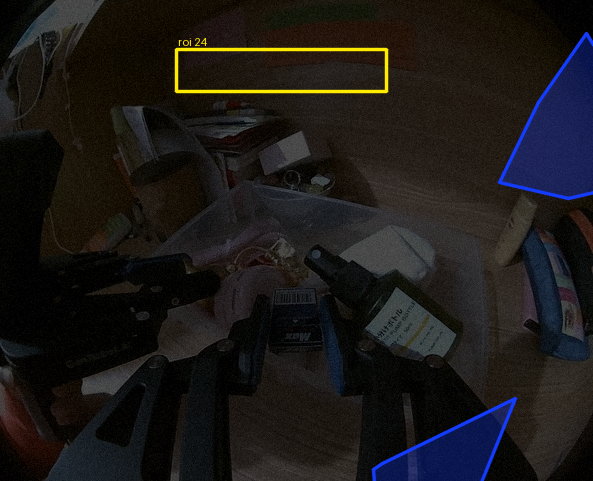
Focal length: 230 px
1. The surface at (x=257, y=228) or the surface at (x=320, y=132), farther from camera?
surface at (x=320, y=132)
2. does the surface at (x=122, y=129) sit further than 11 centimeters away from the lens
yep
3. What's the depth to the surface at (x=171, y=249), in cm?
18.2
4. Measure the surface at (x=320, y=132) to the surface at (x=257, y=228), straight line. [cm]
18.2
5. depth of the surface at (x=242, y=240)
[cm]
20.8
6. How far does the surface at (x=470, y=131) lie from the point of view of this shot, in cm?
19.1
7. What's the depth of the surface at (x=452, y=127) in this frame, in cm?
20.2
